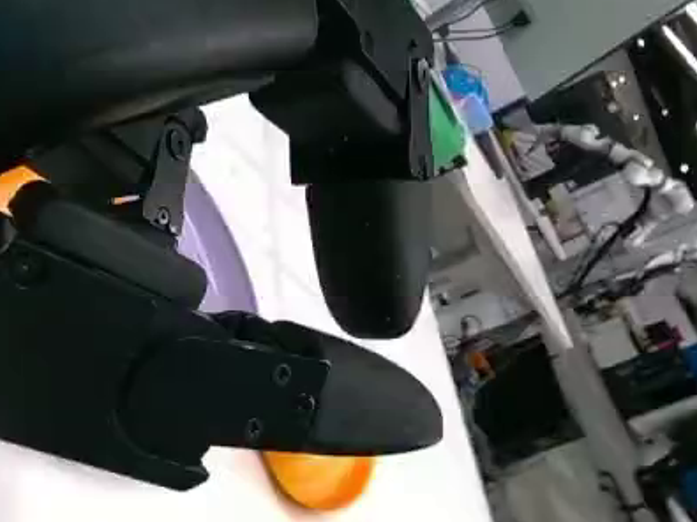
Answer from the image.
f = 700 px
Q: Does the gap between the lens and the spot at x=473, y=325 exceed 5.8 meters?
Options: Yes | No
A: No
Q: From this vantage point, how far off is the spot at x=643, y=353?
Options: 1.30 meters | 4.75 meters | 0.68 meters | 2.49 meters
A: 4.75 meters
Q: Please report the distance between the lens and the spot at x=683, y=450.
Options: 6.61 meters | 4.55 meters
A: 4.55 meters
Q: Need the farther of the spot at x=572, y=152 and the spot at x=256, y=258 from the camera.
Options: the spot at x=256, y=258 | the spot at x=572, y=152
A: the spot at x=572, y=152
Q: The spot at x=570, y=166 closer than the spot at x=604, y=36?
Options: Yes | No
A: No
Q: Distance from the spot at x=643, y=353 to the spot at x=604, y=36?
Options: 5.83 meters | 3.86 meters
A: 3.86 meters
